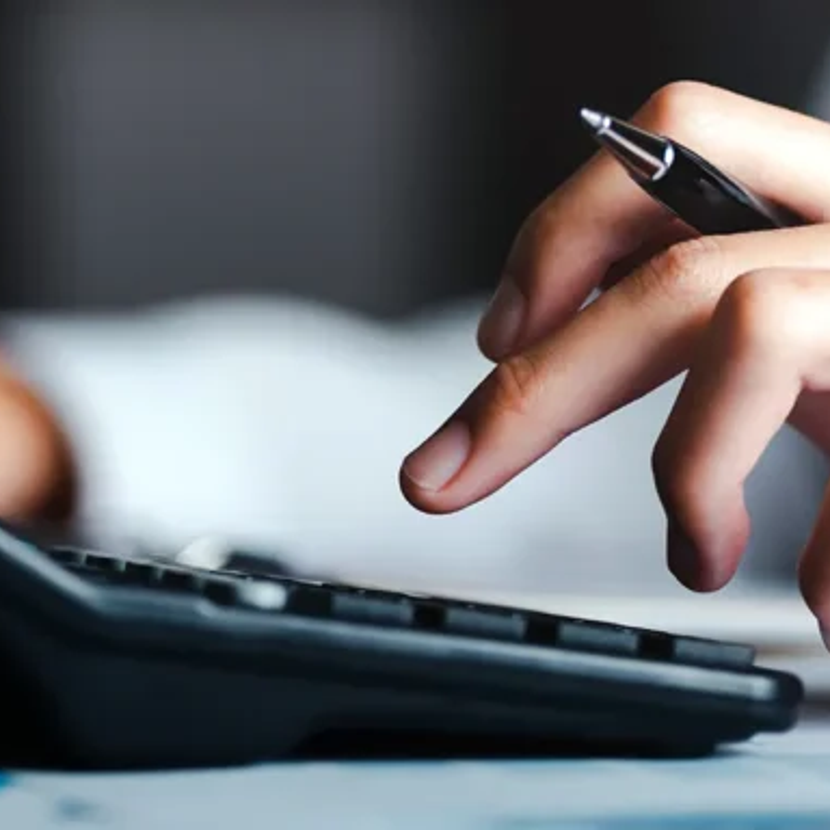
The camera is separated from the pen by 517 mm.
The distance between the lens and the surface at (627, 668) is 412 mm.
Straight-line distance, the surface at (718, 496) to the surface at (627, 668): 68 mm.
